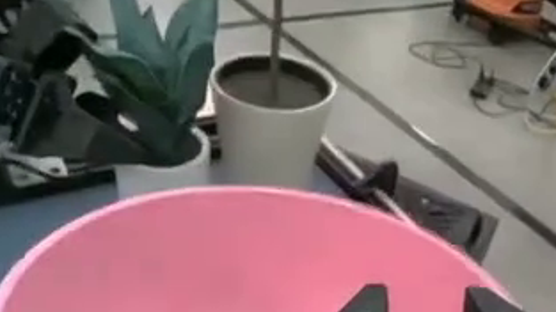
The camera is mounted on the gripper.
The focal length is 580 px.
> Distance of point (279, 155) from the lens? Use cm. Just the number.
59.2
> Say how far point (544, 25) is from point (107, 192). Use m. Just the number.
2.934
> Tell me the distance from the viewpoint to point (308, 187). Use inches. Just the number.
25.0
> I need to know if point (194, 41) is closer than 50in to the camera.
yes
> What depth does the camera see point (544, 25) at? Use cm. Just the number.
294.9
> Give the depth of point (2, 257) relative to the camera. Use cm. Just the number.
51.1
